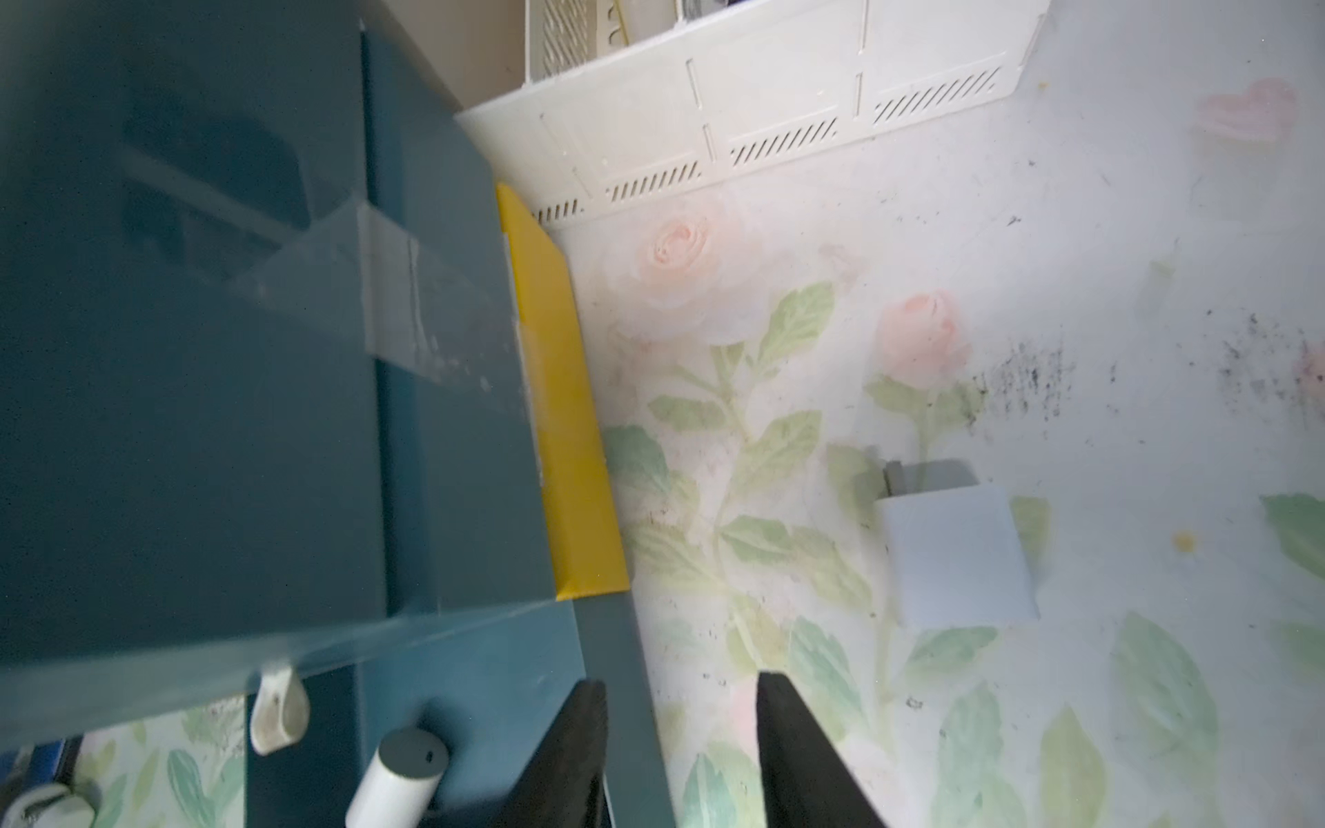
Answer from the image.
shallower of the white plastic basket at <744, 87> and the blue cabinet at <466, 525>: the blue cabinet
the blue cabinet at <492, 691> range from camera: 0.257 m
